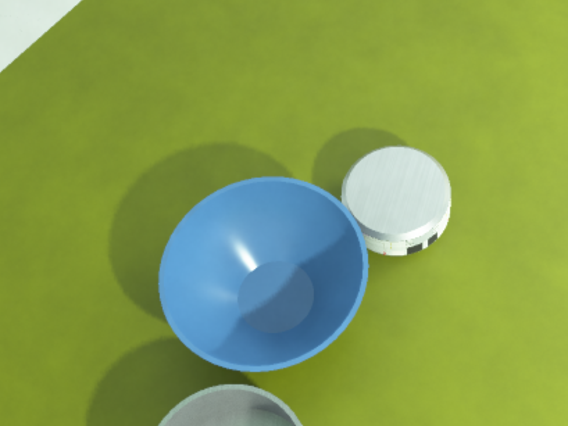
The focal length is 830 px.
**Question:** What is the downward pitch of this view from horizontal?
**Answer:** ~61°

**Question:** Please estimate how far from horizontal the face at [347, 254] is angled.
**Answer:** ~55°

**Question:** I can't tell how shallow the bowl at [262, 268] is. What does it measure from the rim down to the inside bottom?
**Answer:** ~5.4cm

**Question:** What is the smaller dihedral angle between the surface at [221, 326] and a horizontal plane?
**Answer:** ~46°

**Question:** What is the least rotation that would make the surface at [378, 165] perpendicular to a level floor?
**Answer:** ~90°

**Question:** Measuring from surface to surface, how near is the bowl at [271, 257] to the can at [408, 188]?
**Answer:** ~1.3cm

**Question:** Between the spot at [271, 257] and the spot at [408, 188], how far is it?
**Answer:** ~12.2cm

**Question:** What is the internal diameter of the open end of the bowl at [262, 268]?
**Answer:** ~14.5cm

